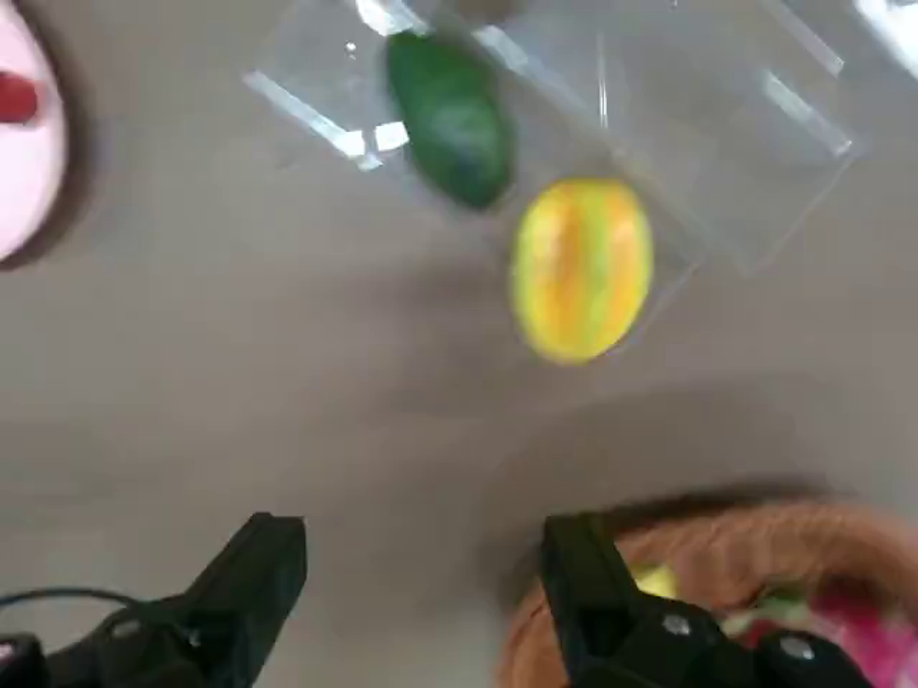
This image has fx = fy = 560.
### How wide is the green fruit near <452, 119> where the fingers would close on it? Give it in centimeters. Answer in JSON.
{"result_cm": 4.9}

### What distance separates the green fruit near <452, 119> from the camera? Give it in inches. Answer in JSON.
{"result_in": 10.8}

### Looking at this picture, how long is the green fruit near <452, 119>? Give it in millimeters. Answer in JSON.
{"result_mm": 91}

